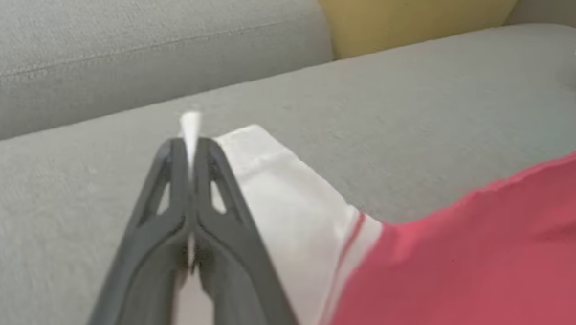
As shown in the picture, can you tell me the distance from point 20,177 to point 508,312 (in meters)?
0.281

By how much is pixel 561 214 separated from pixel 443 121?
107 mm

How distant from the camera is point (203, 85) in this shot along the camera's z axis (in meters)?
0.519

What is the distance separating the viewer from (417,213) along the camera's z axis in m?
0.310

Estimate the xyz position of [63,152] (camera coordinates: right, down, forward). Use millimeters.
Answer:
(-148, -5, 291)

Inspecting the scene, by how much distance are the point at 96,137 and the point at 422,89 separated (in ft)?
0.929

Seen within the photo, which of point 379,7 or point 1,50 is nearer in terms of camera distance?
point 1,50

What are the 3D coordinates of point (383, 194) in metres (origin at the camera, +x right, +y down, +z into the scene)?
(0.058, 0.019, 0.317)

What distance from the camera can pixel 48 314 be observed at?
8.11 inches

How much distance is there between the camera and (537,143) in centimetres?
40.1

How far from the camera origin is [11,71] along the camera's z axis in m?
0.388

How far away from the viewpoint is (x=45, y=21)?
1.388ft

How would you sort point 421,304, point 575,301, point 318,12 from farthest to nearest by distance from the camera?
point 318,12
point 575,301
point 421,304

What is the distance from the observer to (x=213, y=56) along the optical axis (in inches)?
20.51

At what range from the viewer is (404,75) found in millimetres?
457

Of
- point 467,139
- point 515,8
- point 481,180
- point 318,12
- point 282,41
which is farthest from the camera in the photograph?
point 515,8

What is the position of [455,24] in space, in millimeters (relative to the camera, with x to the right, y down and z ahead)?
(239, -201, 718)

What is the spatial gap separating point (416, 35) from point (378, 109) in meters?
0.335

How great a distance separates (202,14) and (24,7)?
196mm

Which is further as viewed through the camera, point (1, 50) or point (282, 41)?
point (282, 41)

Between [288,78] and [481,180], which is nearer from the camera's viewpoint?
[481,180]

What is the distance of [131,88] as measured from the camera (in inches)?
18.19

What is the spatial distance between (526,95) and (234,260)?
1.486 ft
